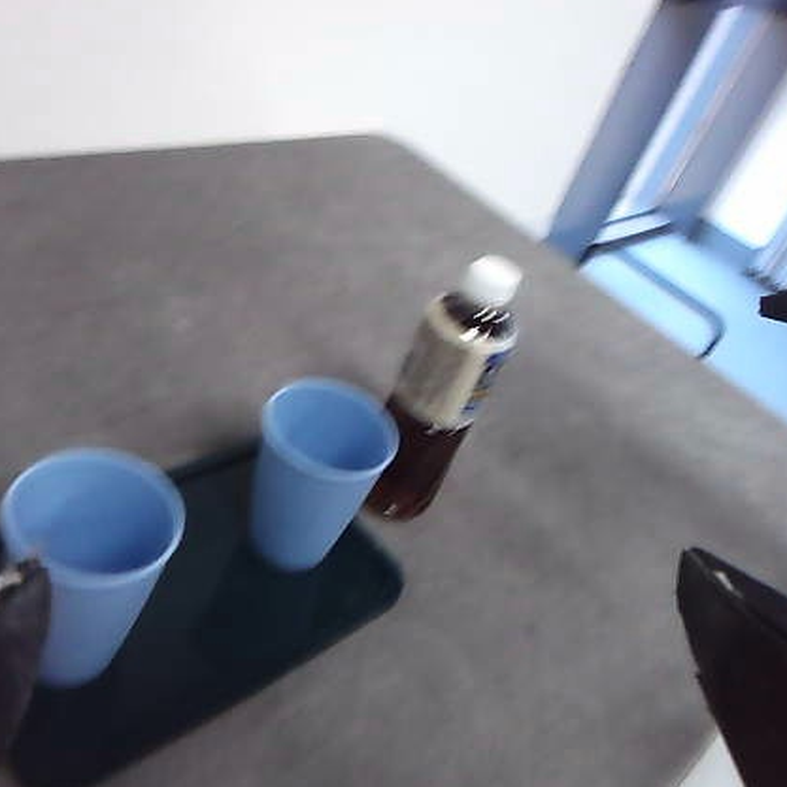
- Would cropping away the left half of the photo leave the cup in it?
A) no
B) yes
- A
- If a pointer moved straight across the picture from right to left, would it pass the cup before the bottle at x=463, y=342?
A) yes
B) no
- B
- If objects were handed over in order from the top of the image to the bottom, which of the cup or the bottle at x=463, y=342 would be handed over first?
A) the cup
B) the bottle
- B
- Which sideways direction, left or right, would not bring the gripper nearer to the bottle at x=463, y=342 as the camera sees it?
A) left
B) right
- A
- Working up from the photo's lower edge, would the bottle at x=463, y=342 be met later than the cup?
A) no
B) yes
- B
